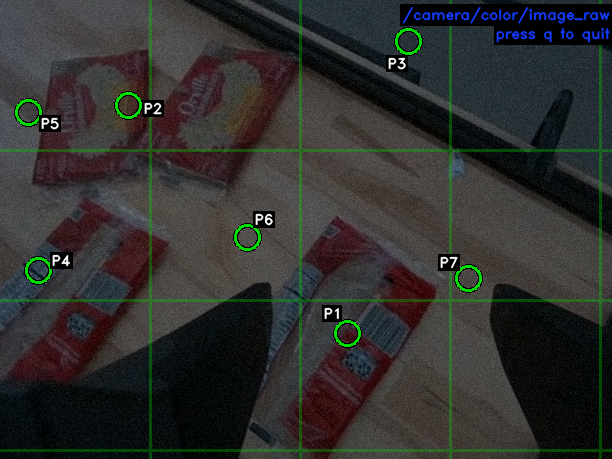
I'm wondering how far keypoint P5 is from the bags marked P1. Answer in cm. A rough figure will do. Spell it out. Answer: forty-two centimetres
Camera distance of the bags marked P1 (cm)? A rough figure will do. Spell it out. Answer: thirty-one centimetres
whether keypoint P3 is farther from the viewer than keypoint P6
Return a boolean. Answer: true
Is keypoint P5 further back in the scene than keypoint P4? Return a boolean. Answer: true
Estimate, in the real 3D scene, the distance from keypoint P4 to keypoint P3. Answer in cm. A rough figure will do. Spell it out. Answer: one hundred sixty centimetres
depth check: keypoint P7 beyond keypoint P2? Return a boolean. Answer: false
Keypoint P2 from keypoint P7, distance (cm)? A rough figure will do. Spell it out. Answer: thirty-nine centimetres
